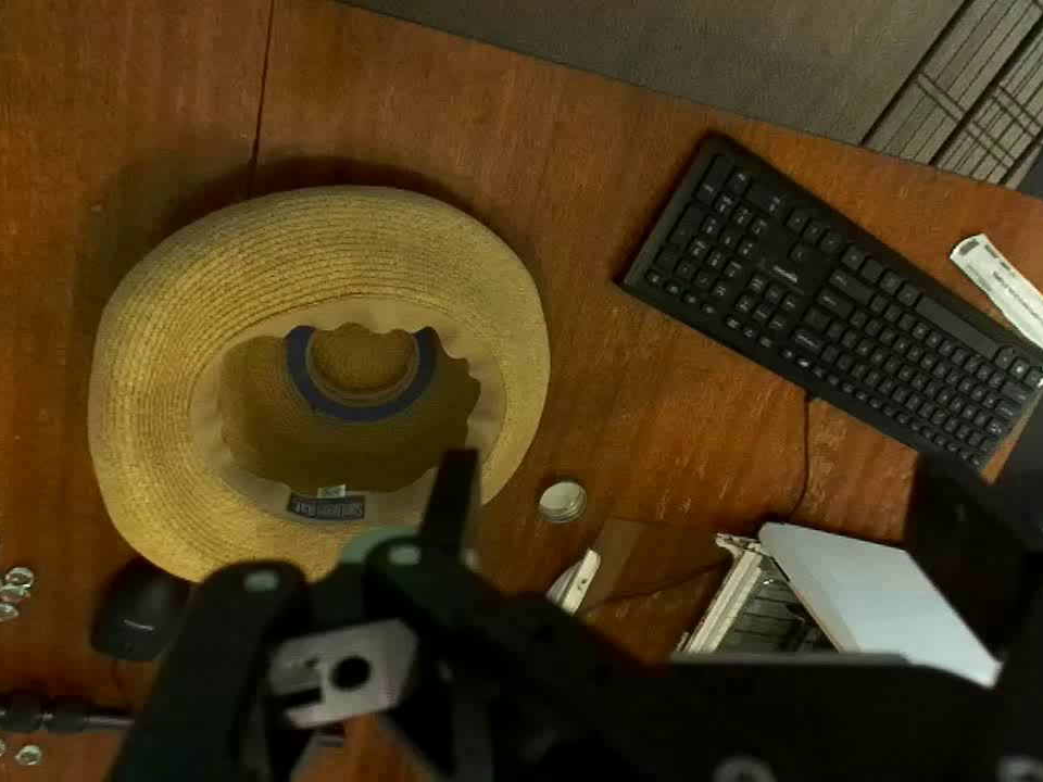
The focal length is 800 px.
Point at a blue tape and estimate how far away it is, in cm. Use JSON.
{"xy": [341, 411], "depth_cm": 62.7}
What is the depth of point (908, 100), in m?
1.365
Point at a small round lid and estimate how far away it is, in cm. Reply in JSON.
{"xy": [561, 502], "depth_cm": 72.1}
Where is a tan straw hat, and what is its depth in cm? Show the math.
Position in the image: (175, 381)
Edge pixels: (88, 396), (550, 363)
Size in the image = sqrt((550 - 88)^2 + (396 - 363)^2) = 463 px
Real size ≈ 29.7 cm
Depth = focal length * real size / size in the image = 800 * 29.7 / 463 = 51.3 cm
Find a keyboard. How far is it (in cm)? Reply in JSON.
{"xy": [839, 304], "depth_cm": 68.1}
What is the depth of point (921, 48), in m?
1.330
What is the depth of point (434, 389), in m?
0.637
